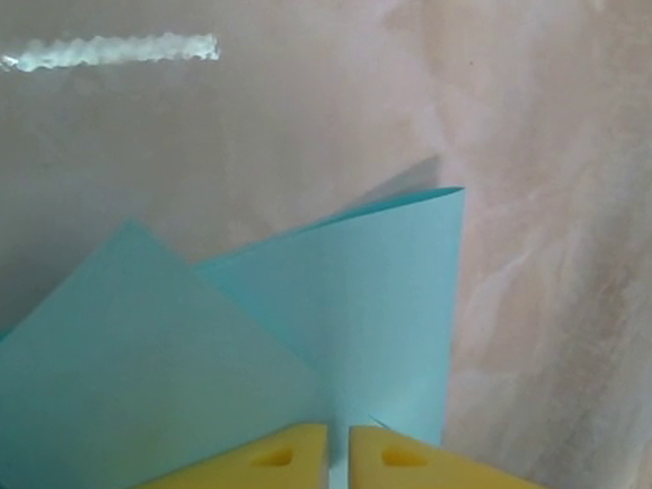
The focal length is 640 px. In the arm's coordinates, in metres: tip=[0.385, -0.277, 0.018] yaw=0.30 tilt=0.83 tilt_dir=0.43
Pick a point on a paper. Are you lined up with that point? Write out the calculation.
Paper: at (134, 377)
Spot straight below the gripper: (324, 446)
Error right in the image: about -0.028 m
Error up in the image: about 0.025 m
Image right, in the arm's axes = (cos(yaw), sin(yaw)) = (cos(0.30), sin(0.30)) = (0.955, 0.296)
Image up, in the arm's axes = (-sin(yaw), cos(yaw)) = (-0.296, 0.955)
Move = error right * image right + error up * image up = -0.028 * (0.955, 0.296) + 0.025 * (-0.296, 0.955) = (-0.034, 0.016) m
New position = tip + move = (0.385, -0.277) + (-0.034, 0.016) = (0.351, -0.261) m
Distance to move = sqrt((-0.034)^2 + 0.016^2) = 0.038 m
Lined up (within 0.02 m)? 0.038 >= 0.02, so no
